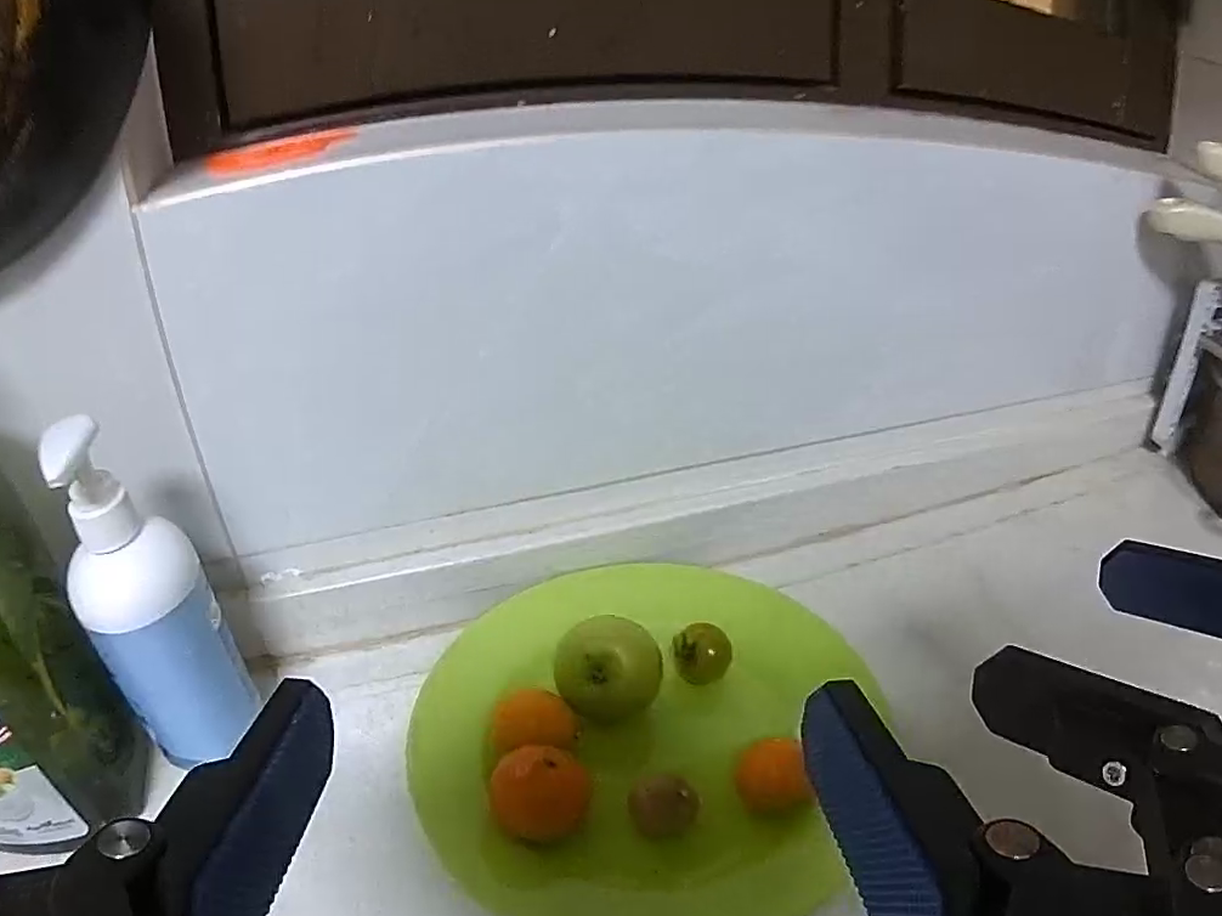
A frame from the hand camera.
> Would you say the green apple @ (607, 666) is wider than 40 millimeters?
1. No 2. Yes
2. Yes
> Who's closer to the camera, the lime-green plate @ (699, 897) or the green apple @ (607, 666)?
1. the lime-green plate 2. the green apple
1. the lime-green plate
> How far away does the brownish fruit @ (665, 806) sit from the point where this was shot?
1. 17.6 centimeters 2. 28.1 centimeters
2. 28.1 centimeters
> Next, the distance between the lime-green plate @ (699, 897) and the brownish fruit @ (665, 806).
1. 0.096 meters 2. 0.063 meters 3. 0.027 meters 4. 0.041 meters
4. 0.041 meters
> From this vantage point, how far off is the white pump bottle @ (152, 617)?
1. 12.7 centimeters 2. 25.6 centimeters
2. 25.6 centimeters
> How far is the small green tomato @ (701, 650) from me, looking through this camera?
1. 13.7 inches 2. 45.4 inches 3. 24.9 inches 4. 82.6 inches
1. 13.7 inches
